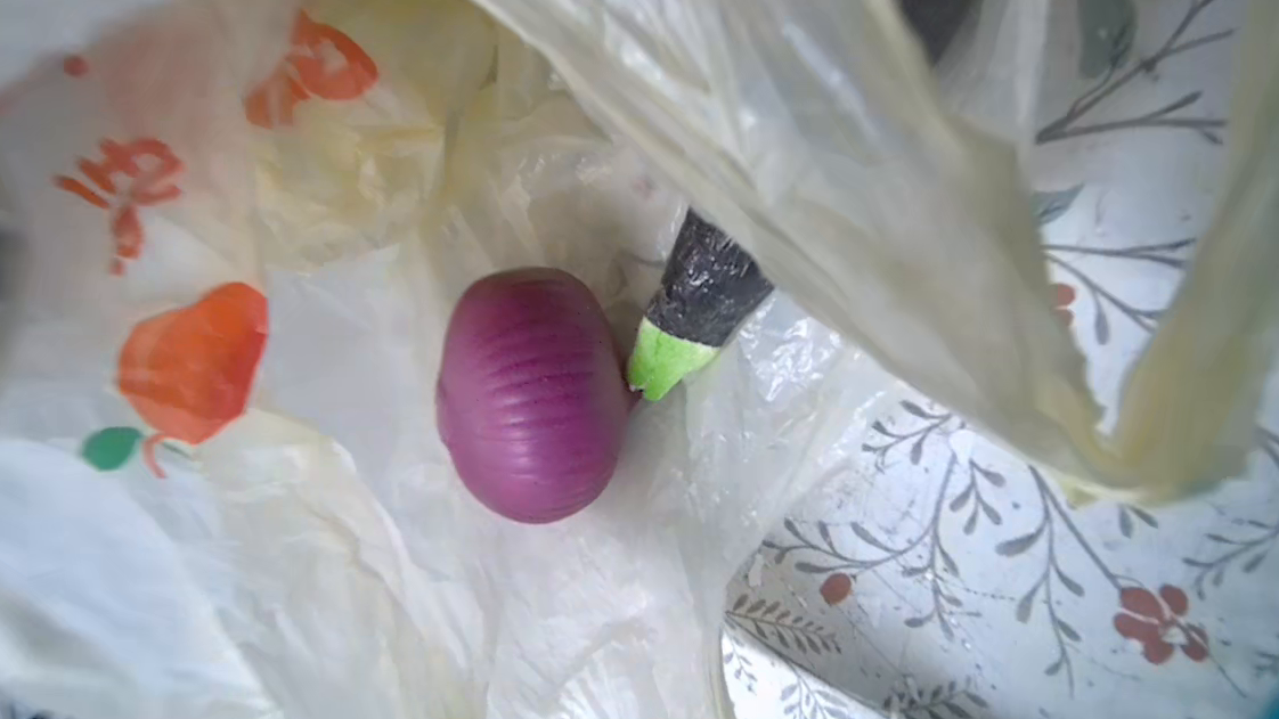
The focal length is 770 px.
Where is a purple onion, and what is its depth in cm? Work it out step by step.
Position in the image: (528, 398)
Edge pixels: (494, 274), (564, 516)
Size in the image = √((564 - 494)² + (516 - 274)²) = 252 px
True size ≈ 6.6 cm
Distance = focal length · true size / size in the image = 770 · 6.6 / 252 = 20.2 cm
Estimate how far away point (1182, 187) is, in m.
0.176
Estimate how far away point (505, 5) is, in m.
0.088
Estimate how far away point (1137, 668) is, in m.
0.185
